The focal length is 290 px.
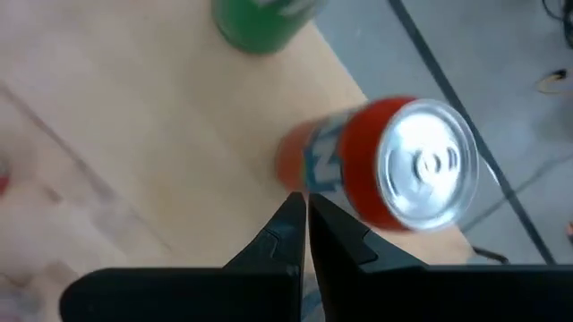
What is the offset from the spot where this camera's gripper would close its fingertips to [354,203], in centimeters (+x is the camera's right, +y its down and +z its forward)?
(2.1, 0.2, 2.3)

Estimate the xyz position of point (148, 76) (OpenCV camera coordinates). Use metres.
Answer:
(-0.095, -0.057, 0.201)

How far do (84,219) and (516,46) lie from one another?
7.466 feet

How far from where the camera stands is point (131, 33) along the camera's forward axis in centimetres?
19.8

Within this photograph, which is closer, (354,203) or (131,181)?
(354,203)

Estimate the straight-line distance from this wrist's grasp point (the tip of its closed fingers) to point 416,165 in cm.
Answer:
4.9

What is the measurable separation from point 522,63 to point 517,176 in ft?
2.25

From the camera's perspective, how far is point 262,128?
22.8 centimetres

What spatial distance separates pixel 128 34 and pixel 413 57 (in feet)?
5.19

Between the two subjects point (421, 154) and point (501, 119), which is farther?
point (501, 119)

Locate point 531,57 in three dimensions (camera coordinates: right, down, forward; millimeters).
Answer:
(1517, -622, 1777)

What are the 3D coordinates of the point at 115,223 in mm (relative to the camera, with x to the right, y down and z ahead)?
(-188, 72, 323)

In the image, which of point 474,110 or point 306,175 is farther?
point 474,110

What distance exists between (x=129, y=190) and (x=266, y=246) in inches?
6.54

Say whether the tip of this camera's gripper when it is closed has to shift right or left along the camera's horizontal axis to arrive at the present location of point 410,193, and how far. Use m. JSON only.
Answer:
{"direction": "right", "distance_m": 0.042}

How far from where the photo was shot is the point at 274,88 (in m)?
0.23

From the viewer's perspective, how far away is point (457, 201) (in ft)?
0.42

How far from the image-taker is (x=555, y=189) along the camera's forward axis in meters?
1.84

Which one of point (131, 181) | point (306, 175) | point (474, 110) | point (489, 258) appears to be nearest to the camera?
point (306, 175)

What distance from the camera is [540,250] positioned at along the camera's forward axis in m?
1.80

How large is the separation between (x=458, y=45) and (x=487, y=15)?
29.8 centimetres

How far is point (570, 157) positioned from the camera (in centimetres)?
188.0

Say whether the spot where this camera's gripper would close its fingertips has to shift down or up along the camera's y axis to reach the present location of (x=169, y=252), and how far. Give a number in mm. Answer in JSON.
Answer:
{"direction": "down", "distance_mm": 48}

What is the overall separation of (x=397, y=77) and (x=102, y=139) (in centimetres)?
151.5

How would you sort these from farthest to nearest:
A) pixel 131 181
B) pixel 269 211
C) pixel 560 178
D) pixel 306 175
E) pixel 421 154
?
pixel 560 178 > pixel 269 211 > pixel 131 181 > pixel 306 175 > pixel 421 154

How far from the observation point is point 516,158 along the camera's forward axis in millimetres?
1734

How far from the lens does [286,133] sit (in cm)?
23.4
